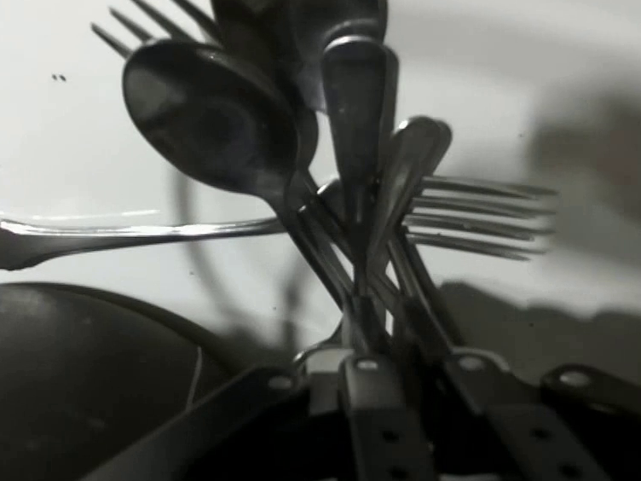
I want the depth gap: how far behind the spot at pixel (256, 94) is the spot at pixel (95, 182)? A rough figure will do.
3 cm.
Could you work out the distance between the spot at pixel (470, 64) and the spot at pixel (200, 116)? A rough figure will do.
7 cm.
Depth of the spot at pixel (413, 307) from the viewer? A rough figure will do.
16 cm.
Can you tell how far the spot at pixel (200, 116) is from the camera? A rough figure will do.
16 cm.
